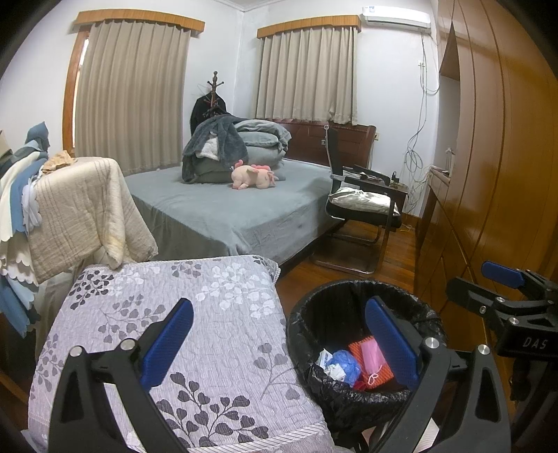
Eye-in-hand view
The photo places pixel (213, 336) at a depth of 360 mm.
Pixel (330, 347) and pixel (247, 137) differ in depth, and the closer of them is pixel (330, 347).
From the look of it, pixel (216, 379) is 279 mm from the camera.
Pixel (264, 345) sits 350 mm from the camera.
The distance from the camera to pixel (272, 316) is 413 mm.
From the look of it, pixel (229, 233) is 836 mm from the camera.
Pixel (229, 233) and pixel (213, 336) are 523 mm apart.
